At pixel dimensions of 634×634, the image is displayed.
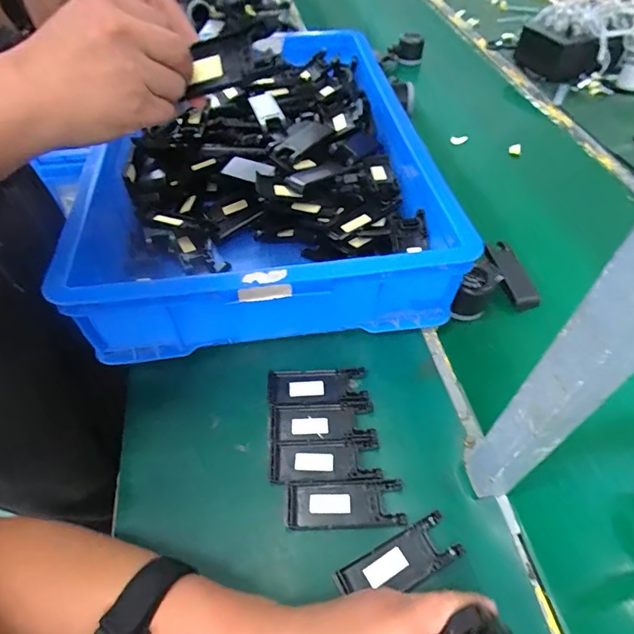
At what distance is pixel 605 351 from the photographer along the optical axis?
21.7cm

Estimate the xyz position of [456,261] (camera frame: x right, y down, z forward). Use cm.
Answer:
(13.6, -5.5, 43.1)

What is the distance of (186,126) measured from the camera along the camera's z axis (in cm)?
66.9

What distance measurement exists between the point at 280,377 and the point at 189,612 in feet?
0.807

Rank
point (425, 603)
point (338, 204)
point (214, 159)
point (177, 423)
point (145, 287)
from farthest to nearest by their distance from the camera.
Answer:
point (214, 159), point (338, 204), point (177, 423), point (145, 287), point (425, 603)

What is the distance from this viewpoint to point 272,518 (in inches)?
15.14

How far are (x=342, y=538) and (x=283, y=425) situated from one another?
0.118 metres

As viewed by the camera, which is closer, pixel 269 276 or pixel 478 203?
pixel 269 276

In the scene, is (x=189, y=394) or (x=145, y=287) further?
(x=189, y=394)

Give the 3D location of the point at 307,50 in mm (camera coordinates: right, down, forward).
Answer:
(-18, -498, 822)

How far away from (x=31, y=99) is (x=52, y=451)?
0.470m

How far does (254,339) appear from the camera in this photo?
1.681 feet

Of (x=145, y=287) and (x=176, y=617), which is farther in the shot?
(x=145, y=287)

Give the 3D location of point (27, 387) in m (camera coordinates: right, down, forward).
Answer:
(-0.348, 0.085, 0.530)

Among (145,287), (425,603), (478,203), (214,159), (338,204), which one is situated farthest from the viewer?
(478,203)

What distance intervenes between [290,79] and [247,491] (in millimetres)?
660

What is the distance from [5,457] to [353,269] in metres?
0.481

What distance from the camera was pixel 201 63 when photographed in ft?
1.043

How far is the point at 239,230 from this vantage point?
2.006ft

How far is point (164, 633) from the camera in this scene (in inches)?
9.93

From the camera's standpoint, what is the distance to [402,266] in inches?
16.85

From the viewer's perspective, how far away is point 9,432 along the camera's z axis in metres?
0.527

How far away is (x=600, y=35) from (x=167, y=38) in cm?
102.9
